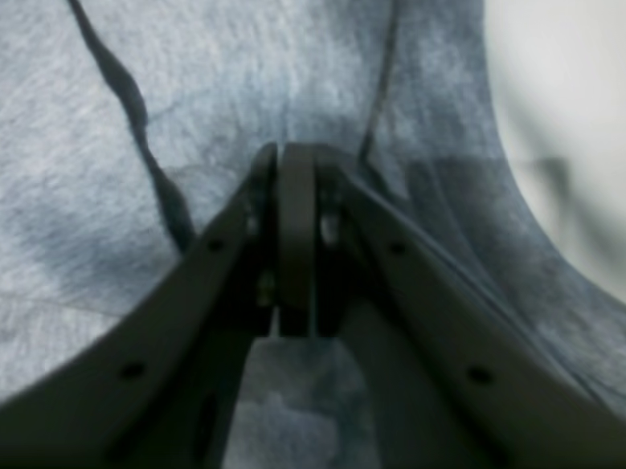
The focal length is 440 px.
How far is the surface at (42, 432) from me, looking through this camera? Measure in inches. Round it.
About 2 inches.
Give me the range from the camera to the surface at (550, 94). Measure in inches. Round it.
About 5 inches.
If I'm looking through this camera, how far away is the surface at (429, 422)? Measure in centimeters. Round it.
About 6 centimeters.
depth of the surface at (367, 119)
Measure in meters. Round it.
About 0.12 meters.
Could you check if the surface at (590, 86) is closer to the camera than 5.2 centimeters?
No.
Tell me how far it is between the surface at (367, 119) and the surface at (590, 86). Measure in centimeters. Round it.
About 7 centimeters.
